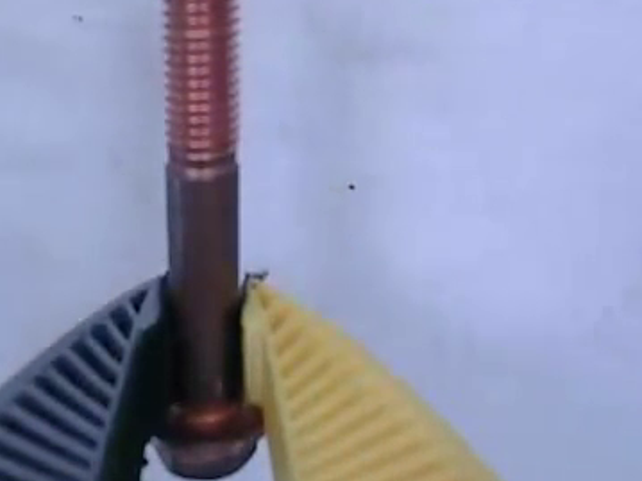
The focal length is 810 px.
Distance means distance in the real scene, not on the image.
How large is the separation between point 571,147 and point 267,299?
7.3cm

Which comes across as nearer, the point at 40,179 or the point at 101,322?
the point at 101,322

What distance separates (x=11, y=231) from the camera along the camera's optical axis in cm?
16.8

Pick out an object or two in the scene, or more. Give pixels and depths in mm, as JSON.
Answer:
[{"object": "copper bolt", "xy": [199, 149], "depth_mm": 114}]

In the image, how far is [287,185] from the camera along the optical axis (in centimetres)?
16.4

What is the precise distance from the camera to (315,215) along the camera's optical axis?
0.550 ft

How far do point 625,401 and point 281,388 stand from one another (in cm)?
11.0

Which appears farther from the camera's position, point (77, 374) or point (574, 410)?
point (574, 410)

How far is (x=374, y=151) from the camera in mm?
162

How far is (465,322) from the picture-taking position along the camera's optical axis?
0.591 ft

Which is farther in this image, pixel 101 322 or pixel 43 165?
pixel 43 165

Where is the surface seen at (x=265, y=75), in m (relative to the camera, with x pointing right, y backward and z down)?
(-0.011, -0.154, -0.032)

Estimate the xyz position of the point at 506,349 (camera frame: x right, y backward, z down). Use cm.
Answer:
(4.0, -18.3, 2.4)

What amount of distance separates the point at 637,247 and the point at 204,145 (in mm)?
101

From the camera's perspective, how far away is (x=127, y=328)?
0.119 metres

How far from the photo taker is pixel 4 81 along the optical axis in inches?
6.03

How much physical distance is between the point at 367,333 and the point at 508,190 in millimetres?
44

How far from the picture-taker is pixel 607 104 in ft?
0.520
